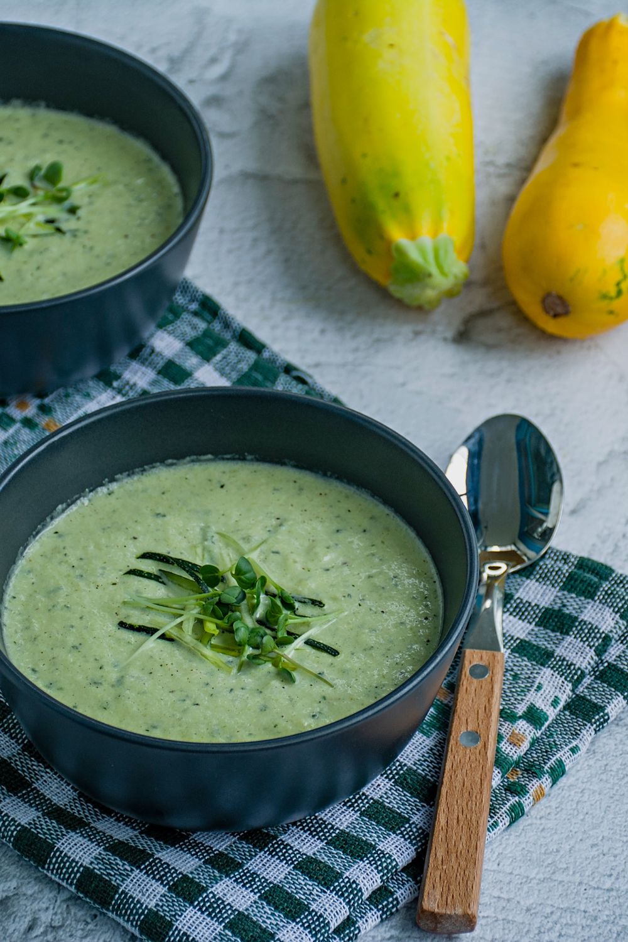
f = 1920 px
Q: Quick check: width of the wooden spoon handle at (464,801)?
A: 1.5 cm
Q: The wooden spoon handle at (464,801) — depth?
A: 57.6 cm
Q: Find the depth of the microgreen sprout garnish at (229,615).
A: 57.6 cm
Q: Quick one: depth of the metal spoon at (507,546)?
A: 66.5 cm
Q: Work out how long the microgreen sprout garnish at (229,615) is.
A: 6.8 cm
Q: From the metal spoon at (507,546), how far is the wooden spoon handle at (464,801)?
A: 11.7 cm
